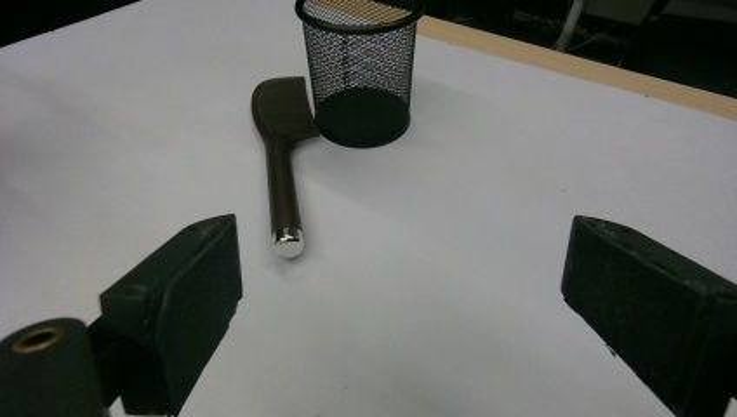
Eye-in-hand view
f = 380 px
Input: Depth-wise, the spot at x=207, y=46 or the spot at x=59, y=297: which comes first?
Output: The spot at x=59, y=297, I think.
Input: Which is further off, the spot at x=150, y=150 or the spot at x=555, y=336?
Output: The spot at x=150, y=150 is farther.
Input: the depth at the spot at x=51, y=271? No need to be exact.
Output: About 23 centimeters.
